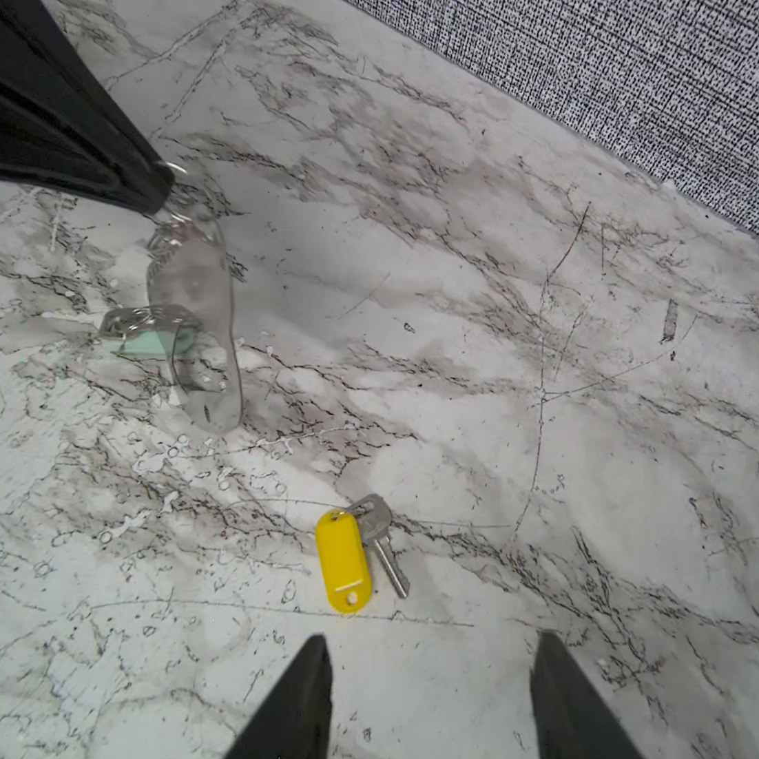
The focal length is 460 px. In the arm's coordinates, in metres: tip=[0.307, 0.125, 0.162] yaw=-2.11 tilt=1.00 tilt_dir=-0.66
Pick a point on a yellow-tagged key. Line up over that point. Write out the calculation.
Yellow-tagged key: at (340, 546)
Where the gripper would land: (375, 674)
Gap right in the picture ≈ -0.021 m
Gap up in the picture ≈ 0.053 m
Picture right, in the arm's axes = (cos(yaw), sin(yaw)) = (cos(-2.11), sin(-2.11)) = (-0.513, -0.858)
Picture up, in the arm's axes = (-sin(yaw), cos(yaw)) = (0.858, -0.513)
Move = gap right × picture right + gap up × picture up = -0.021 × (-0.513, -0.858) + 0.053 × (0.858, -0.513) = (0.056, -0.009) m
New position = tip + move = (0.307, 0.125) + (0.056, -0.009) = (0.363, 0.116) m
Length of the move = √(0.056² + (-0.009)²) = 0.057 m
Lined up before the move (within 0.02 m)? 0.057 ≥ 0.02, so no
